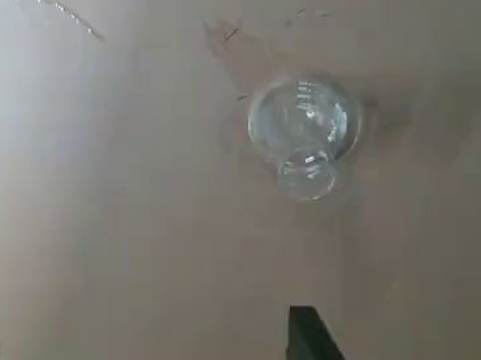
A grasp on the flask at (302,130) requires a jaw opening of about 9.1 centimetres.
